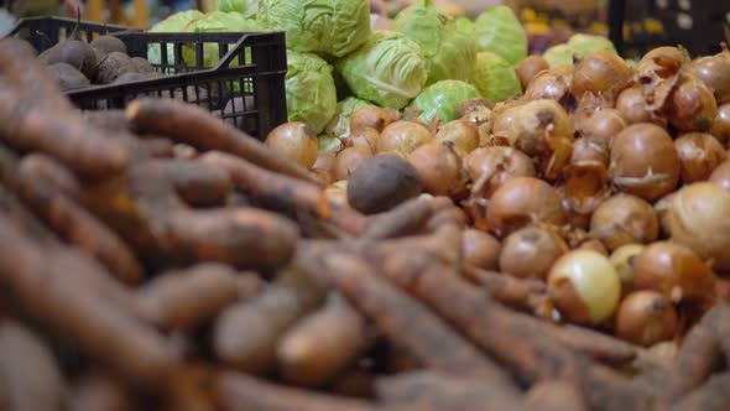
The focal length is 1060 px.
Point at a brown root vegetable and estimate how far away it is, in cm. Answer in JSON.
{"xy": [206, 133], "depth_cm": 110.7}
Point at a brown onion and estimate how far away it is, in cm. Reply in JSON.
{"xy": [538, 133], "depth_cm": 125.7}
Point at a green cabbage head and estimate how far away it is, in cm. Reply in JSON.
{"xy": [385, 69], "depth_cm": 182.0}
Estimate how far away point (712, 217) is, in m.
1.15
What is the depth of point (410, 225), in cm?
105.3
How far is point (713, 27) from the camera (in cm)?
235.4
